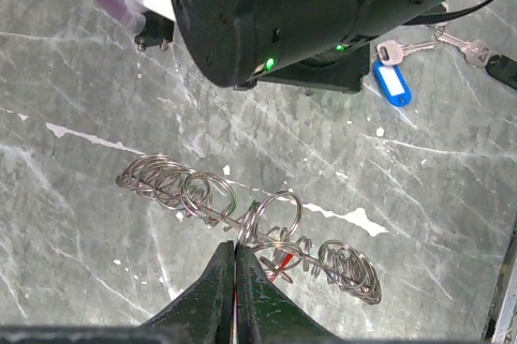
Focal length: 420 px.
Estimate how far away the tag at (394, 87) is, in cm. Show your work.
Real size ~ 4.3 cm
Edge pixels: (382, 63), (403, 105)
Apparent size = sqrt((403 - 382)**2 + (105 - 63)**2) = 47 px
Distance = focal length * real size / apparent size = 420 * 4.3 / 47 = 38.4 cm
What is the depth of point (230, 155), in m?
0.382
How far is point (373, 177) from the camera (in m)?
0.374
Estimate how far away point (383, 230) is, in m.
0.370
